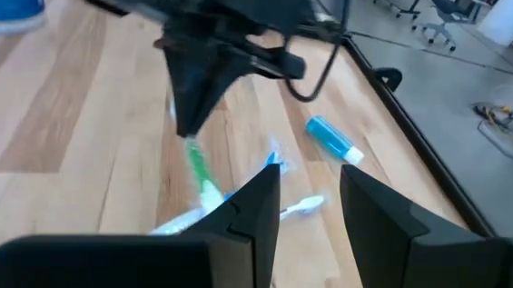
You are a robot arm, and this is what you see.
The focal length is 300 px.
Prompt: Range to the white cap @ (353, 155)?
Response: 40.9 cm

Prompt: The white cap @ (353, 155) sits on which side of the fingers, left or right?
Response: Right

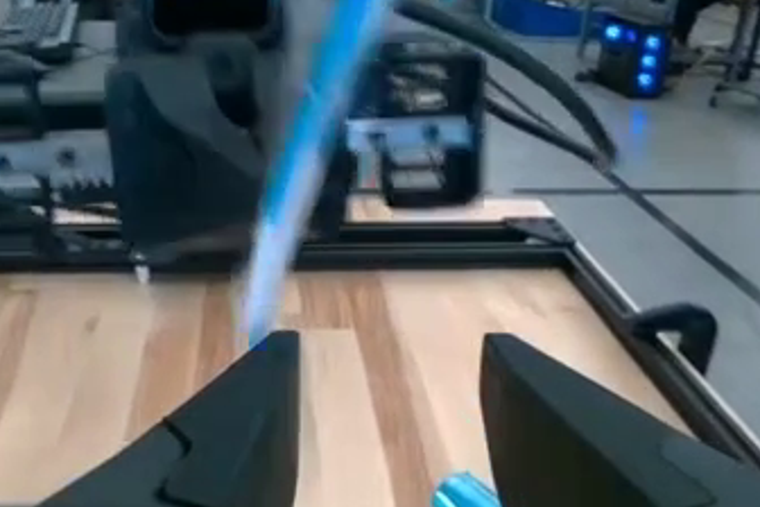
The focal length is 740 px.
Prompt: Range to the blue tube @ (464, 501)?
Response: 43.5 cm

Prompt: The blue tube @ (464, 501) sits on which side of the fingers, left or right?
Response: Right

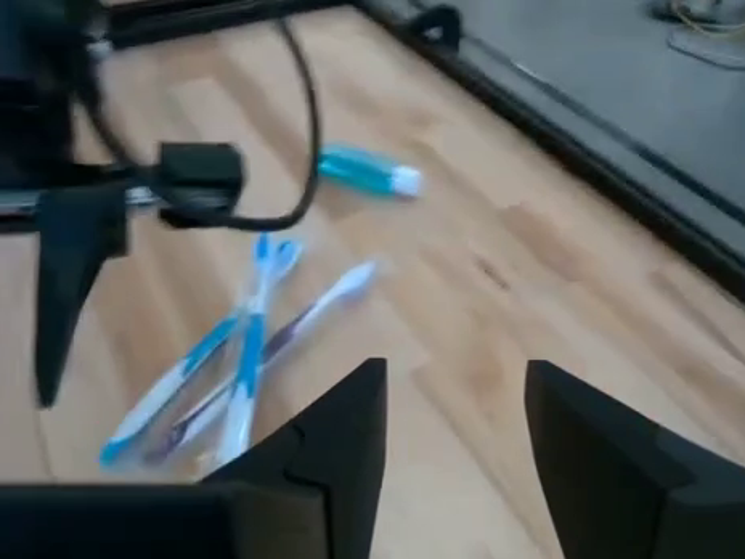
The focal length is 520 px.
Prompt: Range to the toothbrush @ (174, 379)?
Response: 31.4 cm

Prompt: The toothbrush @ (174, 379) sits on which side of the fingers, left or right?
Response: Left

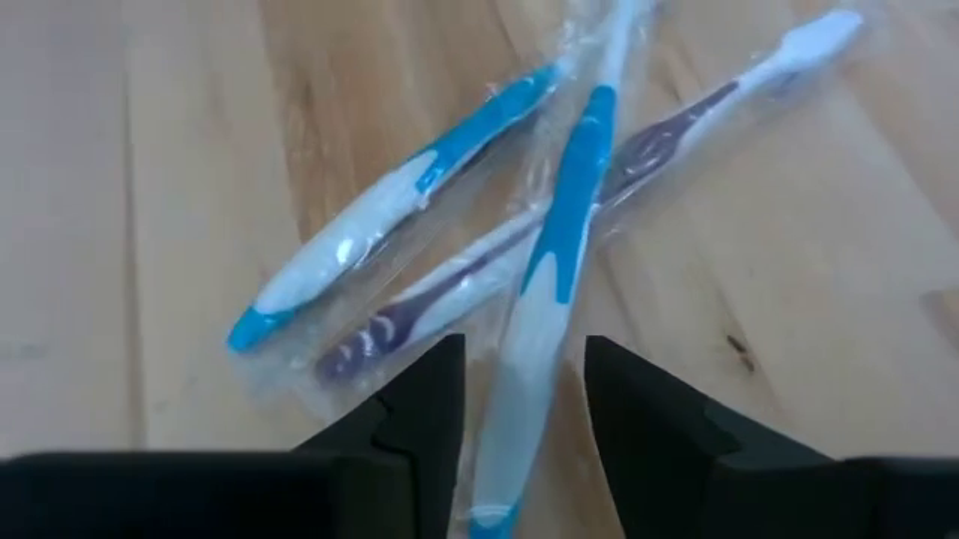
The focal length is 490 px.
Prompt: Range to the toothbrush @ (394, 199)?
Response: 13.1 cm

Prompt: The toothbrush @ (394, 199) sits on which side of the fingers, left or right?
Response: Left

